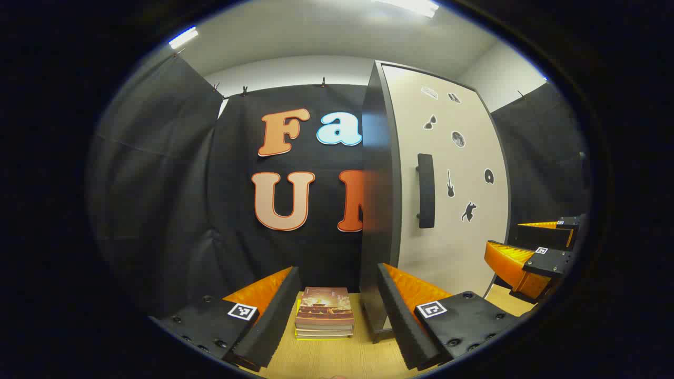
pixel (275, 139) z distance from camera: 0.83 m
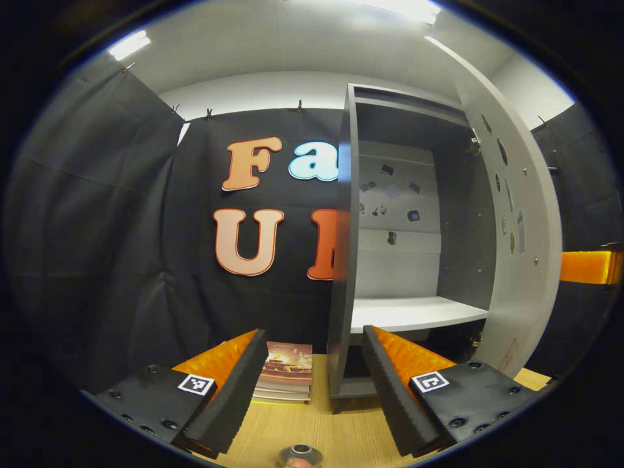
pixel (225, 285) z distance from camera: 0.86 m
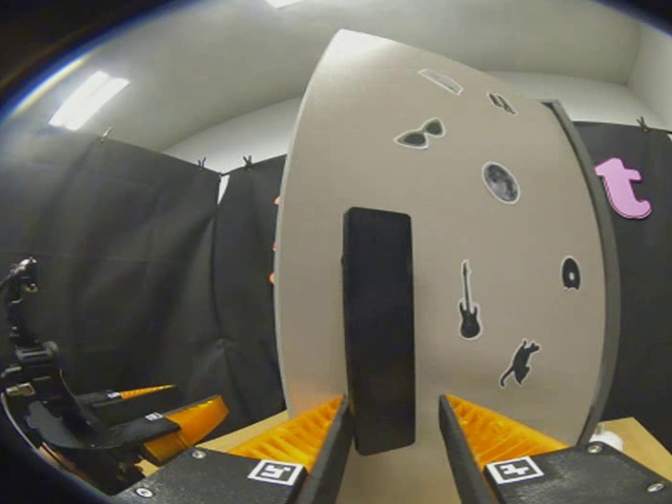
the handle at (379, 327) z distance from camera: 0.14 m
